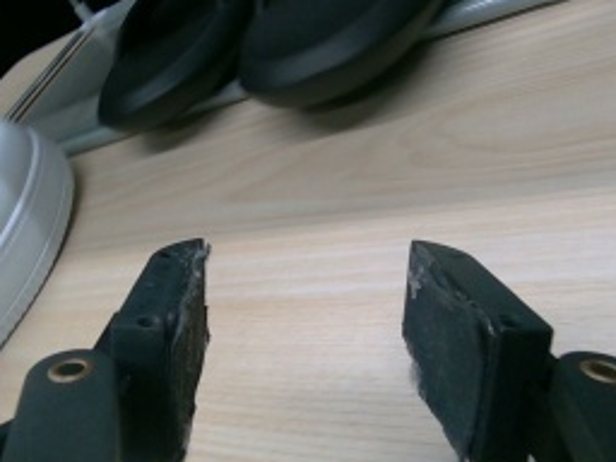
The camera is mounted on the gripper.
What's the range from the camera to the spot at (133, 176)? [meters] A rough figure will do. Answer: 0.28 meters
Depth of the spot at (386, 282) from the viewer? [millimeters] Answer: 157 millimeters
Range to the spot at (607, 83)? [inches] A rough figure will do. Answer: 7 inches
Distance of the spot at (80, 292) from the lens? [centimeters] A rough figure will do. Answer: 23 centimeters
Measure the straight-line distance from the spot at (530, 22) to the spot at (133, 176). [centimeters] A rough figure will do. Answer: 20 centimeters
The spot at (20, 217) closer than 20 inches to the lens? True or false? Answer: true
